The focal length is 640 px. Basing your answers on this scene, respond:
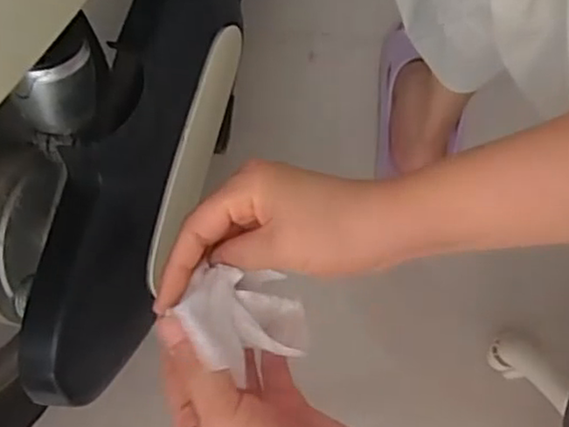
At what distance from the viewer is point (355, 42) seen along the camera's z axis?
79.8 cm

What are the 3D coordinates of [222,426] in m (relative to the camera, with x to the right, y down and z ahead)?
(-0.028, 0.096, 0.291)

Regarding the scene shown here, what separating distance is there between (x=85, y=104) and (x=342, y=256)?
0.605ft

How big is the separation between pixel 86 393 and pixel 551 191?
290 millimetres

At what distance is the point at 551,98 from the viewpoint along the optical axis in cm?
45.9

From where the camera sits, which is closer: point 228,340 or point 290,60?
point 228,340

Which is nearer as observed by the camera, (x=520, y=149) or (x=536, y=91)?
(x=520, y=149)

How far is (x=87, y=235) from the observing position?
1.259 ft

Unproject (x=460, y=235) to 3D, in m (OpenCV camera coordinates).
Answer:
(0.087, 0.011, 0.316)

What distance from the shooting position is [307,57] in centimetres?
78.3

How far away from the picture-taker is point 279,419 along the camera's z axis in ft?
0.950

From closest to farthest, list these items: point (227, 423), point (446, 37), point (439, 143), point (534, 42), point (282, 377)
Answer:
point (227, 423)
point (282, 377)
point (534, 42)
point (446, 37)
point (439, 143)

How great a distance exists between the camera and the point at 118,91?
45.6 cm

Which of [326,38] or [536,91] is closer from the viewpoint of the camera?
[536,91]

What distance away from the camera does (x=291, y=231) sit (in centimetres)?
31.7

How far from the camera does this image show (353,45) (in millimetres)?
798

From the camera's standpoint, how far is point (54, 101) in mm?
370

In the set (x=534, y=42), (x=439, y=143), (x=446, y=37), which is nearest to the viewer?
(x=534, y=42)

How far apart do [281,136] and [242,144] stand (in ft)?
0.156

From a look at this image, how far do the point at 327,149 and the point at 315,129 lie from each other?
1.07 inches

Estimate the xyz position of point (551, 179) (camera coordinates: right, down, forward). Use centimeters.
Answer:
(12.6, -1.6, 30.1)

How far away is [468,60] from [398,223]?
262 mm

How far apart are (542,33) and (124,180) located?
11.40 inches
